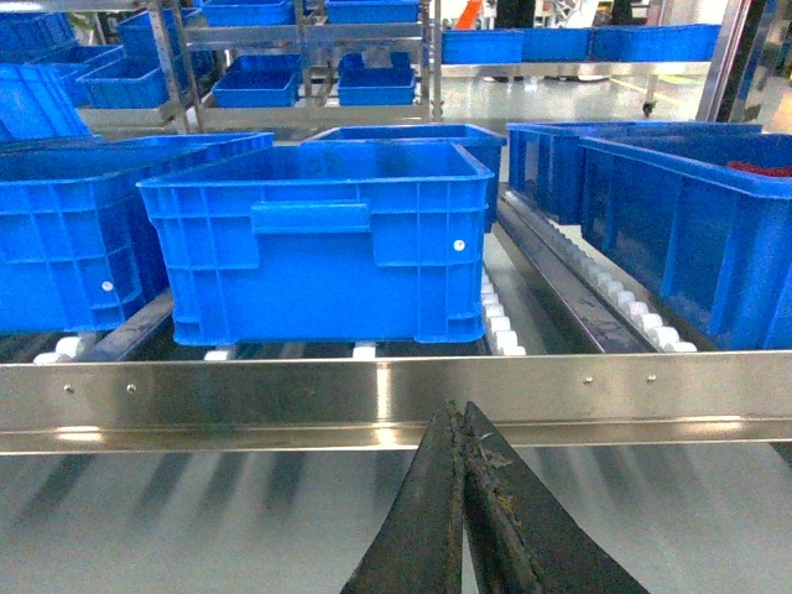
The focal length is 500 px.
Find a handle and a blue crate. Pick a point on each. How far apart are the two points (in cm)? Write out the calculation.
Handle: at (274, 217), depth ≈ 42.7 cm
Blue crate: at (344, 241), depth ≈ 44.7 cm
Gap in the image plane ≈ 6.1 cm
Depth gap = 44.7 − 42.7 = 2.0 cm
Distance = √(gap in the image plane² + depth gap²) = √(6.1² + 2.0²) = 6.4 cm
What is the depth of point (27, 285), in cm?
50.7
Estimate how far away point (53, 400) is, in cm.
45.3
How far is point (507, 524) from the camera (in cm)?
6.8
